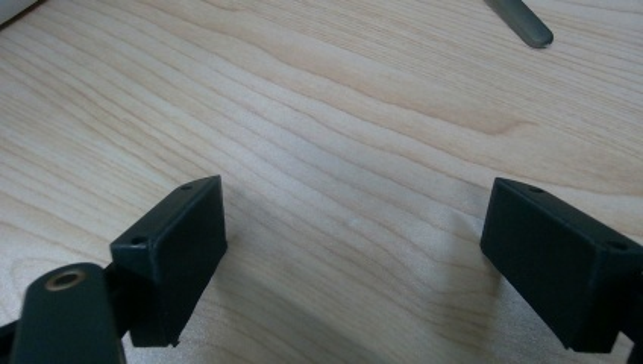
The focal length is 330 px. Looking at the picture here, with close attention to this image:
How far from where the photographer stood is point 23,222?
0.362 feet

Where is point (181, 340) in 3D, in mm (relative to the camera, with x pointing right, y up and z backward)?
(-40, -46, -94)

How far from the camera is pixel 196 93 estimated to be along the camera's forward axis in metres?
0.134

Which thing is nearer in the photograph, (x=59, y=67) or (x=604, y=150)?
(x=604, y=150)

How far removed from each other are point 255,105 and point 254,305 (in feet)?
0.247

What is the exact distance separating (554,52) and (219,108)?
5.70 inches

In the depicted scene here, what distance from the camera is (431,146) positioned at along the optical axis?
0.121m

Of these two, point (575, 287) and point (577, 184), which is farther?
point (577, 184)

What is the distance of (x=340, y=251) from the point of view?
10.5 centimetres

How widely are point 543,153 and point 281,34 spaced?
118 mm

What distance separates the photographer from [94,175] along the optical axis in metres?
0.118

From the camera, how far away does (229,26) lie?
0.152 metres

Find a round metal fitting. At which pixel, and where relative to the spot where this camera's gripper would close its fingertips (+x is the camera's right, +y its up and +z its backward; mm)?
(64, 279), offset (-56, -11, 53)

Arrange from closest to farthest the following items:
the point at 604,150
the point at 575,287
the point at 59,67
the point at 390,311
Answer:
the point at 575,287
the point at 390,311
the point at 604,150
the point at 59,67

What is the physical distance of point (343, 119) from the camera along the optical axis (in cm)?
12.8

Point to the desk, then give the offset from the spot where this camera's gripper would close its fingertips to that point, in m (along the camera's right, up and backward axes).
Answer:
(326, 112), offset (-0.007, 0.033, -0.017)

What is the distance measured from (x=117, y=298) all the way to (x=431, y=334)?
8.0 cm

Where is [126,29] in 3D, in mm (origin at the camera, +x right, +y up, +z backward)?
(-90, 71, -152)

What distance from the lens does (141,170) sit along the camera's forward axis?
0.119 metres
